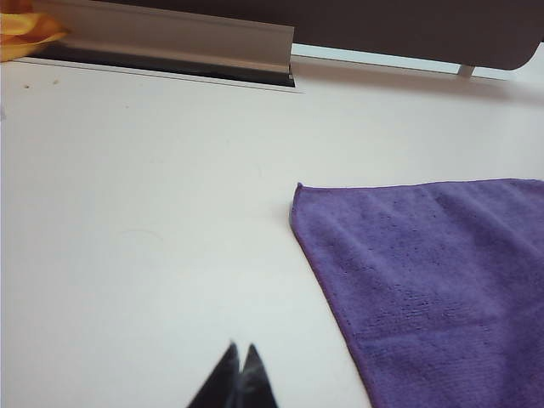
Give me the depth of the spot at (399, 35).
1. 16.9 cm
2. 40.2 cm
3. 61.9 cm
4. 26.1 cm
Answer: 3
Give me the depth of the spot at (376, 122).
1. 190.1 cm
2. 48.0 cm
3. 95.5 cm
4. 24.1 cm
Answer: 2
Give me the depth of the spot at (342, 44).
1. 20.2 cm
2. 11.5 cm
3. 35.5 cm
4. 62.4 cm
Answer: 4
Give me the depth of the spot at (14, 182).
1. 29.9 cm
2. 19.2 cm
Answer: 1
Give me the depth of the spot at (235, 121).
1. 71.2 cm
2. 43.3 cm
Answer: 2
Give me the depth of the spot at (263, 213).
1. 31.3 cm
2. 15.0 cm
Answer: 1
